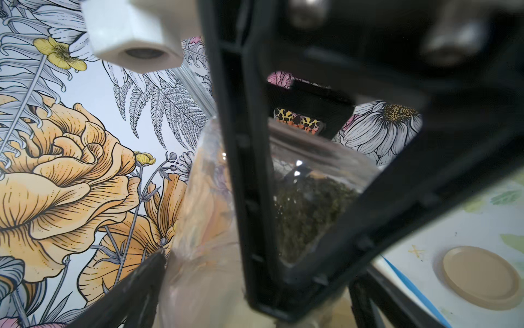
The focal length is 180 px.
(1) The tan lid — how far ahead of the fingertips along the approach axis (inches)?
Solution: 4.9
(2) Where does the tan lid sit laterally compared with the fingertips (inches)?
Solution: 13.7 to the right
